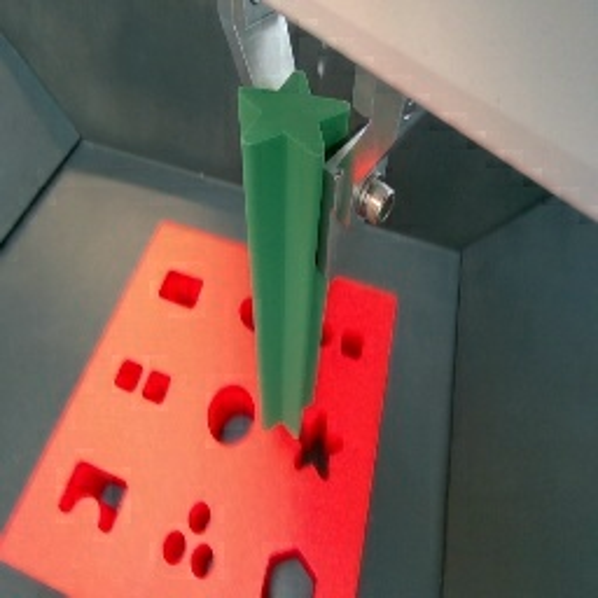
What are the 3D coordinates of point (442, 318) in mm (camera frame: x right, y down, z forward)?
(151, 15, 366)

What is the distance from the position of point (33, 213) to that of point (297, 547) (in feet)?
1.347

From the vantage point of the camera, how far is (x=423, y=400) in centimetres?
33.0

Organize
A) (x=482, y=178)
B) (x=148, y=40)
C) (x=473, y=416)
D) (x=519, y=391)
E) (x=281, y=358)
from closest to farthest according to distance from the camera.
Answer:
(x=281, y=358) → (x=519, y=391) → (x=473, y=416) → (x=482, y=178) → (x=148, y=40)

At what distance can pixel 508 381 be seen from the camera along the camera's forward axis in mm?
296

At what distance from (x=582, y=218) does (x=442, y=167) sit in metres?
0.121

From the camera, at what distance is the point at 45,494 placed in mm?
250

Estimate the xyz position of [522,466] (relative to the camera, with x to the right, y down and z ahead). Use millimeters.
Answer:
(166, 90, 260)

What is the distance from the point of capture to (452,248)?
401mm

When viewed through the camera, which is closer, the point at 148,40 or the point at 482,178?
the point at 482,178

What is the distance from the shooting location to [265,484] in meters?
0.252

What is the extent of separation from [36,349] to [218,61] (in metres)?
0.281

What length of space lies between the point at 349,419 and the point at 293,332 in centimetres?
12.8

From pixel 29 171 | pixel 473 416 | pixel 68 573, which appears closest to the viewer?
pixel 68 573

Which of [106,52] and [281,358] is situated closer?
[281,358]

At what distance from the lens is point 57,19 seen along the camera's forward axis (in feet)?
1.331

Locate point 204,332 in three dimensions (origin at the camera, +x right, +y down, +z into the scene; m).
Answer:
(-0.073, 0.021, 0.302)

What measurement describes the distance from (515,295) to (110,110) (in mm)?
472

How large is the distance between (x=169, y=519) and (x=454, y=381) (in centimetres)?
25.7

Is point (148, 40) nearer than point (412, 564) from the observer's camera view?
No

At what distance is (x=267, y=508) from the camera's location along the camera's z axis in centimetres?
24.6

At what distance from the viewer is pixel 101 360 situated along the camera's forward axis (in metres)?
0.291

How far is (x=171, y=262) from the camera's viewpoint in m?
0.332
